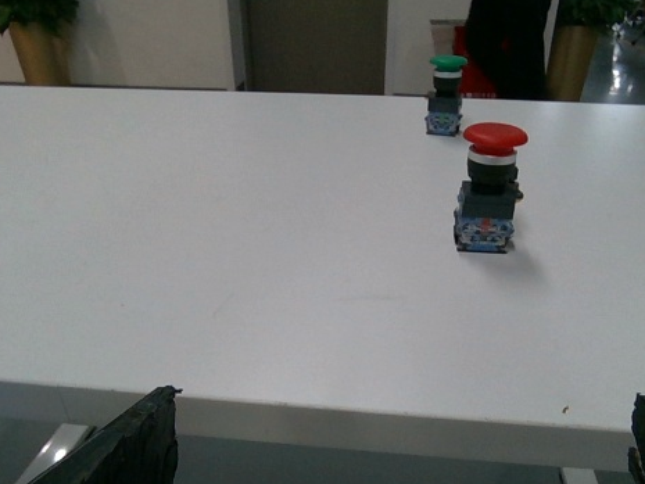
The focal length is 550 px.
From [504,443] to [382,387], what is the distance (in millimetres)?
60

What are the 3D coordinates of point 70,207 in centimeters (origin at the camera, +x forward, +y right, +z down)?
(45.0, -20.0, -2.7)

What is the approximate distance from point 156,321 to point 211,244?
3.56 inches

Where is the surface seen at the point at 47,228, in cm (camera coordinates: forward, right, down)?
(41.7, -20.2, -1.0)

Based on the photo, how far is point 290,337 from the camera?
0.951ft

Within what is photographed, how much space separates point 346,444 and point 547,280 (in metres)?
0.168

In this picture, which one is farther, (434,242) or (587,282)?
(434,242)

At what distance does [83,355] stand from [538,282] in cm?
26.1

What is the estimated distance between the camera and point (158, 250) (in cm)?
38.2

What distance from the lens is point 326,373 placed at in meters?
0.264

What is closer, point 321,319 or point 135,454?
point 135,454

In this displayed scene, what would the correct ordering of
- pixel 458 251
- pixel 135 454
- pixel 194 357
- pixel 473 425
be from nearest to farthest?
pixel 135 454
pixel 473 425
pixel 194 357
pixel 458 251

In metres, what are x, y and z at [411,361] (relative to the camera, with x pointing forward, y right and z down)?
(0.271, 0.044, 0.060)

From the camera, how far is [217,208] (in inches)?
17.41

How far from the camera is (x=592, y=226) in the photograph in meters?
0.399

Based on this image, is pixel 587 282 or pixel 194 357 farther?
pixel 587 282

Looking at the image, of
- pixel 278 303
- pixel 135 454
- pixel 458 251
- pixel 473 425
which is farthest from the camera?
pixel 458 251

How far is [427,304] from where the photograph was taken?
1.031ft

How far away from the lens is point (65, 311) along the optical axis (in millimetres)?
319

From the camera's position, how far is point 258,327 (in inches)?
11.74

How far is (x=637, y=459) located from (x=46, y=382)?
0.258 m

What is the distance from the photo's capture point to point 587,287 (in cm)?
32.5

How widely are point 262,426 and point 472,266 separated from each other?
0.563 feet
